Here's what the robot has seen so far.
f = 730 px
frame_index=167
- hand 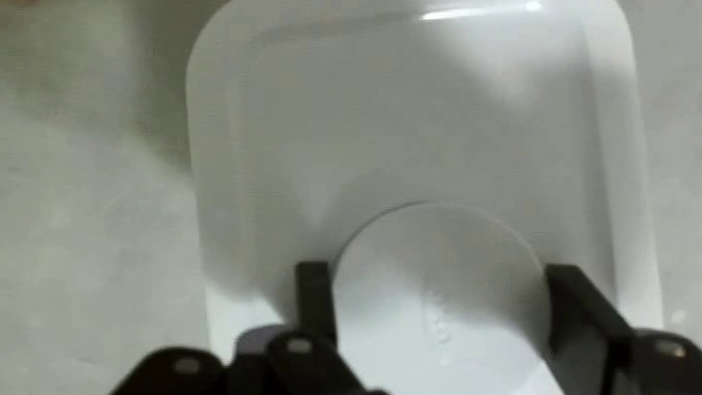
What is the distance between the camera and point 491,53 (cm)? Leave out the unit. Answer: 18.0
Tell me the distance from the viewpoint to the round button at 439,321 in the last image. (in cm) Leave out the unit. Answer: 16.9
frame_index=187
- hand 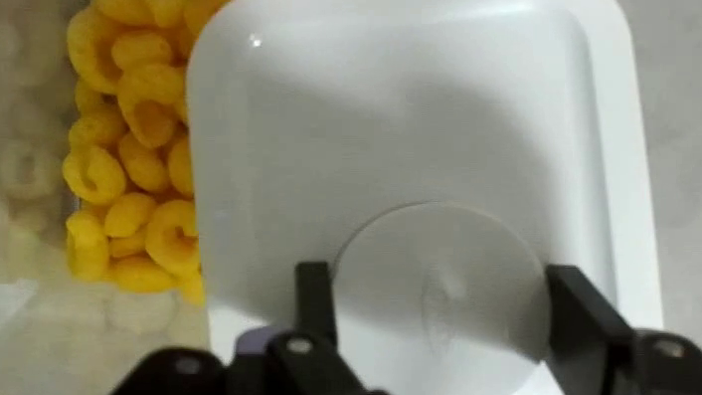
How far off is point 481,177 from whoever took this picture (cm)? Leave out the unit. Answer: 17.7
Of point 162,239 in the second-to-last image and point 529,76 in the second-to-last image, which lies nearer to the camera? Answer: point 529,76 in the second-to-last image
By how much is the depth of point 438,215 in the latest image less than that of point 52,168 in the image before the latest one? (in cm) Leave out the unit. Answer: 19.3
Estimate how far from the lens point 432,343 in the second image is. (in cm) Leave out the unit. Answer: 16.5
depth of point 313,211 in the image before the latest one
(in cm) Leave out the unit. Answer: 17.9
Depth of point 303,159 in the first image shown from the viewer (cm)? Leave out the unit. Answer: 17.8
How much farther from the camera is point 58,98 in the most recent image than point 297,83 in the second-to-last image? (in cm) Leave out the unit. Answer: 18.6
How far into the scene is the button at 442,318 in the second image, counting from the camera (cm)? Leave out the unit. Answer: 16.6
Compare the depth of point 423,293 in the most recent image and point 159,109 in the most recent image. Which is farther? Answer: point 159,109 in the most recent image
